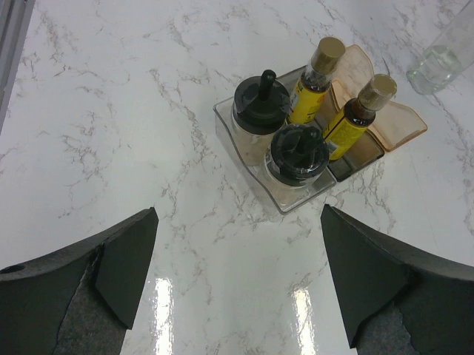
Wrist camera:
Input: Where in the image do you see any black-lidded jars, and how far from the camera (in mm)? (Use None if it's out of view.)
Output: (x=298, y=148), 290mm
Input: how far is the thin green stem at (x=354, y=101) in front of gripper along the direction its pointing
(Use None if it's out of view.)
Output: None
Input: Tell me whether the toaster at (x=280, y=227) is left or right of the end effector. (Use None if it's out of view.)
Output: None
